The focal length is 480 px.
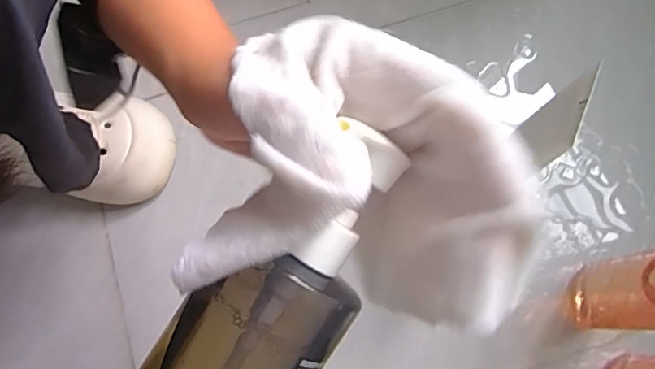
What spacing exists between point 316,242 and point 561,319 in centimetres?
41.4

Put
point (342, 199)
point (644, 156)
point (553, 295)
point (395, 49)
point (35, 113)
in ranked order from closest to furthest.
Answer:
1. point (342, 199)
2. point (395, 49)
3. point (35, 113)
4. point (553, 295)
5. point (644, 156)

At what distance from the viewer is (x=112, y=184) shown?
0.467 m

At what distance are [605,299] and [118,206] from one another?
1.599 feet

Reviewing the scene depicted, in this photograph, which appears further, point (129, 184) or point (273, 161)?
point (129, 184)

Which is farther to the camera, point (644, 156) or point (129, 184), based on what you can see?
point (644, 156)

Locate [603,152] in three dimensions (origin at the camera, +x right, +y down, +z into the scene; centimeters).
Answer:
(30.2, -3.7, 56.2)

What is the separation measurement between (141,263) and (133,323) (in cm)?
6.0

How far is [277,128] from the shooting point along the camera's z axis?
0.168m

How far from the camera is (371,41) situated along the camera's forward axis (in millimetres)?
185

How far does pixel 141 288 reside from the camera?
0.486 m

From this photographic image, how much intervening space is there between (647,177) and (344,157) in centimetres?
52.6

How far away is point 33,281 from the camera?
18.42 inches

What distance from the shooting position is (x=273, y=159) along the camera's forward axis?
16.5cm

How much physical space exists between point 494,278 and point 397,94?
72mm

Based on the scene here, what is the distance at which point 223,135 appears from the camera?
223 mm

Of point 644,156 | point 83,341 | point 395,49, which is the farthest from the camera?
point 644,156

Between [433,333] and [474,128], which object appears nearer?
[474,128]

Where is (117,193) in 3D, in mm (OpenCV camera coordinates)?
(-215, 8, 476)

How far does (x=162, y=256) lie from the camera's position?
0.499 m

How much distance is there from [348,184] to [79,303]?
1.391 feet

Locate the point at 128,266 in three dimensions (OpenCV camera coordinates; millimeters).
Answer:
(-209, 85, 493)

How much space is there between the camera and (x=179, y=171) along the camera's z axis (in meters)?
0.525
